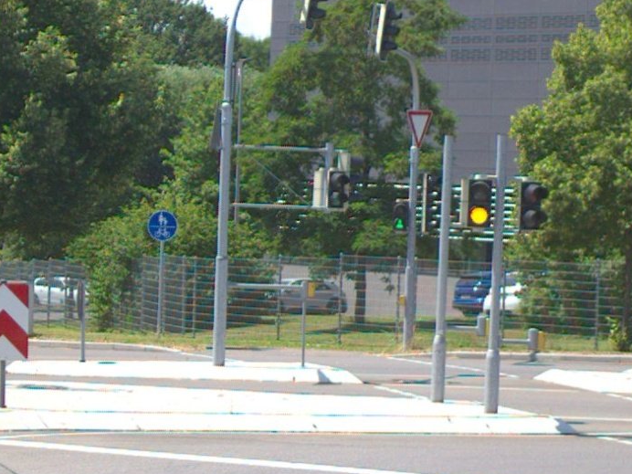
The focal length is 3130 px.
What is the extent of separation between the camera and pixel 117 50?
72613mm

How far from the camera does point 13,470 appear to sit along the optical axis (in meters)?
23.6

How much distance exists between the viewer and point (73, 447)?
2660cm

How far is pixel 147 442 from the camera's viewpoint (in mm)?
27669

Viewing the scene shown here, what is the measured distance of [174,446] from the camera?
26845 millimetres

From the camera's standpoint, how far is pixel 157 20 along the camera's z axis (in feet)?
238

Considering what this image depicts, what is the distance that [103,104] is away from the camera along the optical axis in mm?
70276

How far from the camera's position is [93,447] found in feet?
87.8
